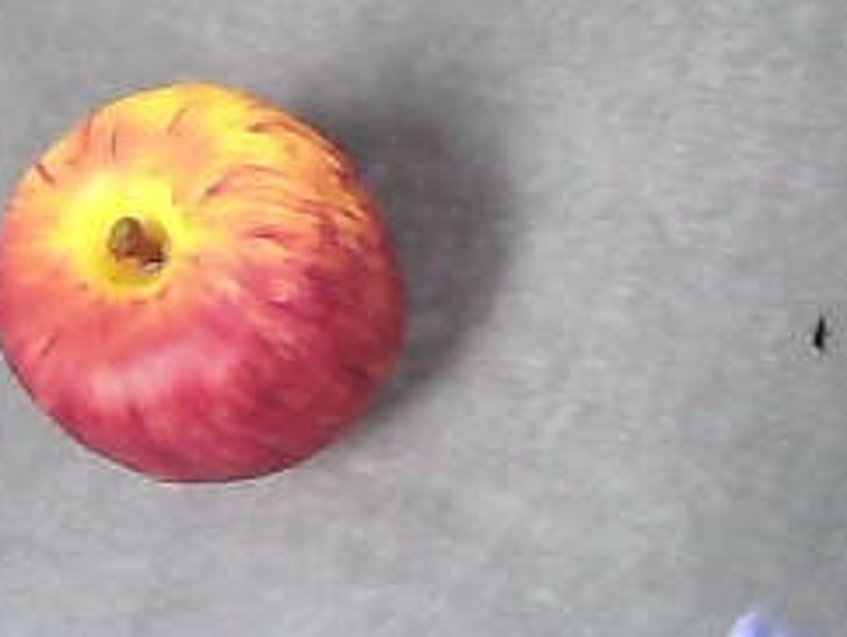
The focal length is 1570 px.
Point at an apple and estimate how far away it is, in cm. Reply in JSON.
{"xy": [190, 281], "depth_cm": 26.2}
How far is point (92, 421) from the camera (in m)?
0.270
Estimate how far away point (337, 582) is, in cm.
30.9
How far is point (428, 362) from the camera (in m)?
0.312
